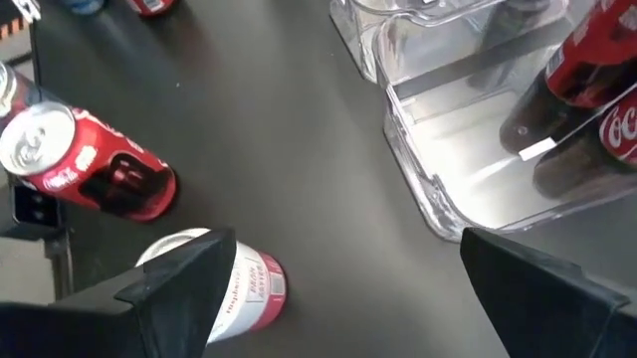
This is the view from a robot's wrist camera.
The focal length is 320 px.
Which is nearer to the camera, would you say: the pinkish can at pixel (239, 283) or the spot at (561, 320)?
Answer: the spot at (561, 320)
